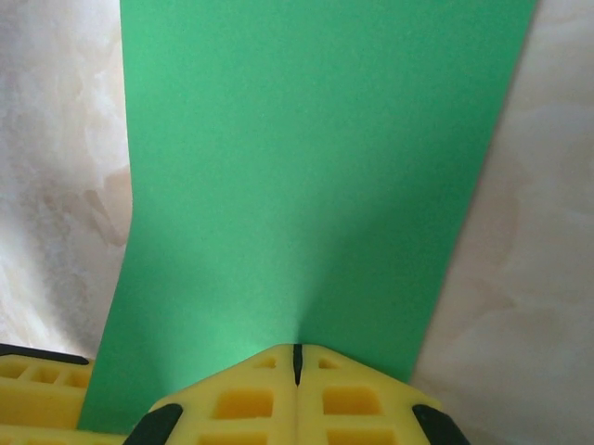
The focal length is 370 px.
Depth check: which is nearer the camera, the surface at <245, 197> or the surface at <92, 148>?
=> the surface at <245, 197>
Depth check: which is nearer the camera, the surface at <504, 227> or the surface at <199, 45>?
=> the surface at <504, 227>
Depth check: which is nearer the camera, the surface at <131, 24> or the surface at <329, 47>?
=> the surface at <329, 47>
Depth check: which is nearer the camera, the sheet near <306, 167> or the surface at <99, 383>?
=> the sheet near <306, 167>
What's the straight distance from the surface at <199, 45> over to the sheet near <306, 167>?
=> 4.0 cm
